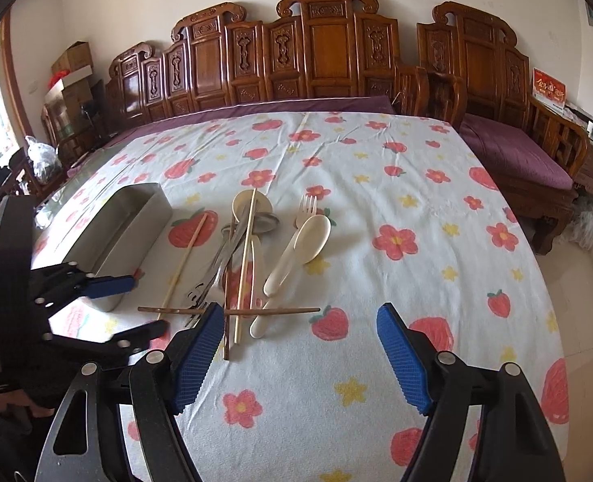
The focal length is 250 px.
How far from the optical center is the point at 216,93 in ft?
4.015

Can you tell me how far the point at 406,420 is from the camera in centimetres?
14.7

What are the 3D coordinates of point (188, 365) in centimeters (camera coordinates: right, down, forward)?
(-3.8, 4.3, 7.3)

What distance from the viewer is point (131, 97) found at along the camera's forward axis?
1.320m

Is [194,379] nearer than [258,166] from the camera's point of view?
Yes

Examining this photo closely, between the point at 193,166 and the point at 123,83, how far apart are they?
1689 mm

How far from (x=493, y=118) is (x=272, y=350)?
4.826 feet

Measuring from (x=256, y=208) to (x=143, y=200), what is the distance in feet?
0.760

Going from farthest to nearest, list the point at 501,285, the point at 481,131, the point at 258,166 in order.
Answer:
the point at 481,131 → the point at 258,166 → the point at 501,285

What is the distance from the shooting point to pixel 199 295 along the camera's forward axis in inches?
9.81

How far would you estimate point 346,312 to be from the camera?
8.89 inches

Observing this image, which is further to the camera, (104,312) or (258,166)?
(258,166)

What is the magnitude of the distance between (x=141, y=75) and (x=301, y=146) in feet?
5.384

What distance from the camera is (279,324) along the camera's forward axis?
0.226 m

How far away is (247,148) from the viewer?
19.77 inches

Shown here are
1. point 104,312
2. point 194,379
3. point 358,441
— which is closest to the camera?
point 194,379

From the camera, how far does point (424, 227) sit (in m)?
0.289

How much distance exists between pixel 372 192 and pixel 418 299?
0.590 feet

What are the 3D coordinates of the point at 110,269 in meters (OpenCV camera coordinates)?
(-0.229, 0.034, 0.244)

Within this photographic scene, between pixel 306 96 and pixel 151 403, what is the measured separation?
1.359m

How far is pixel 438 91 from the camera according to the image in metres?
0.669

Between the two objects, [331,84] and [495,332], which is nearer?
[495,332]

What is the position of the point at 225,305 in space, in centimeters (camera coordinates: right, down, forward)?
(-7.3, 6.6, 24.3)
